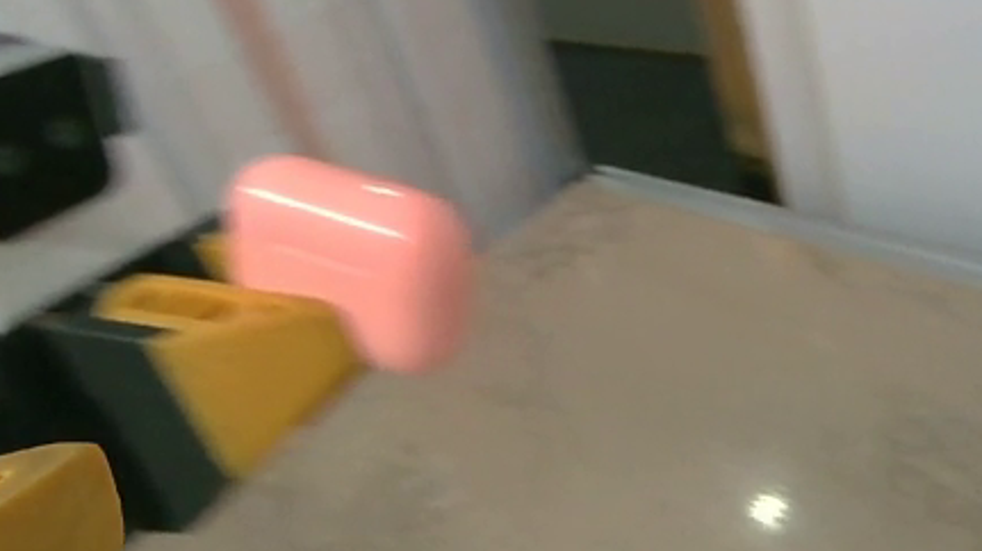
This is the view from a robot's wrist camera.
**Question:** please estimate depth for the pink case seen at column 363, row 244
**Answer:** Around 188 mm.

**Question:** Which way, and how far, should the hand shift sideways to be centered on the pink case seen at column 363, row 244?
**Answer:** I'd say 44 mm to the left.

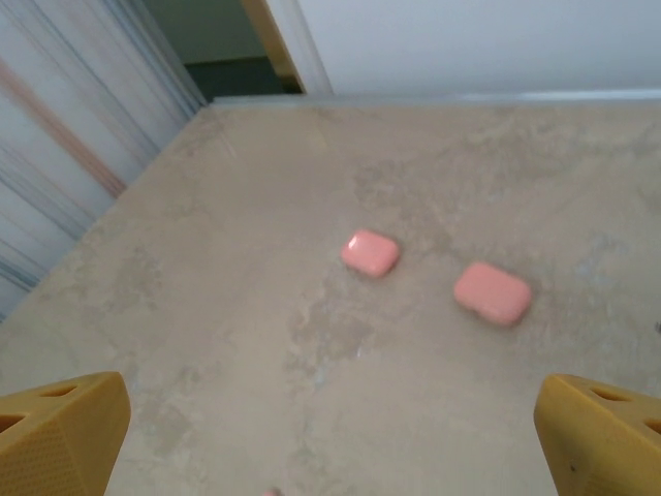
**Question:** please estimate depth for the pink case seen at column 485, row 289
**Answer:** Around 347 mm.

**Question:** Which way, and how far, should the hand shift sideways to be centered on the pink case seen at column 485, row 289?
**Answer:** I'd say 131 mm to the right.

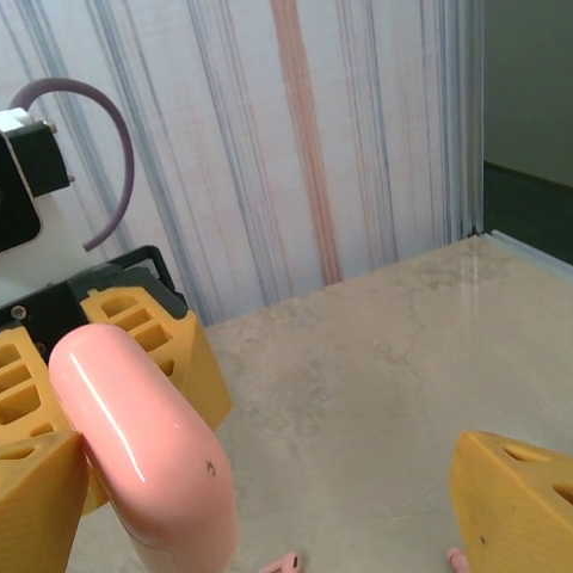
**Question:** please estimate depth for the pink charging case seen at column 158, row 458
**Answer:** Around 82 mm.

**Question:** Which way, and how far, should the hand shift sideways to be centered on the pink charging case?
**Answer:** I'd say 21 mm to the left.

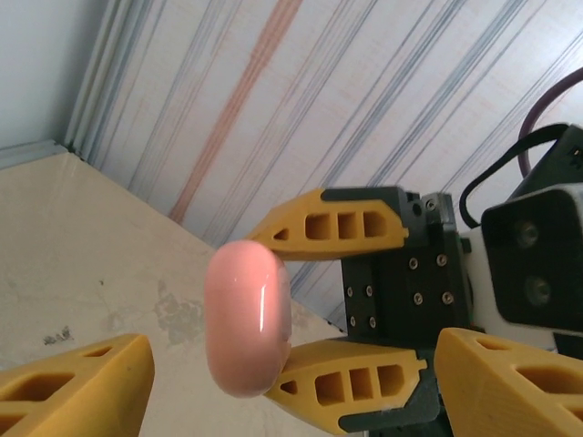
**Question:** please estimate depth for the salmon-pink charging case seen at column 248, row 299
**Answer:** Around 94 mm.

**Question:** Which way, and how far, should the hand shift sideways to be centered on the salmon-pink charging case?
**Answer:** I'd say 13 mm to the left.

